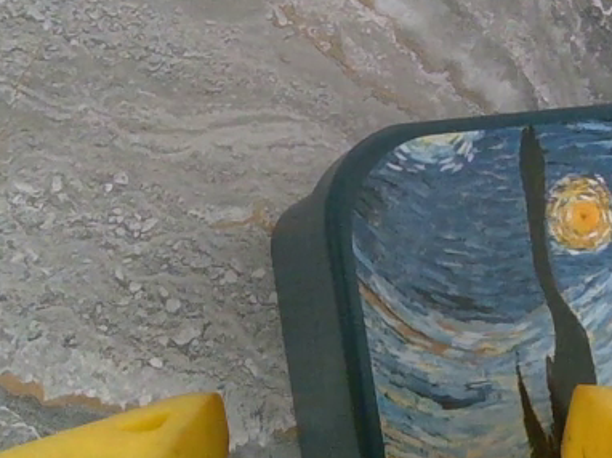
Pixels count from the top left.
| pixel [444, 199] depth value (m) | 0.09 |
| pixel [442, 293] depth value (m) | 0.09 |
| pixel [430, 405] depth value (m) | 0.09 |
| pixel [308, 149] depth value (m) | 0.16 |
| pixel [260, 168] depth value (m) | 0.16 |
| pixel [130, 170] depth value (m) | 0.15 |
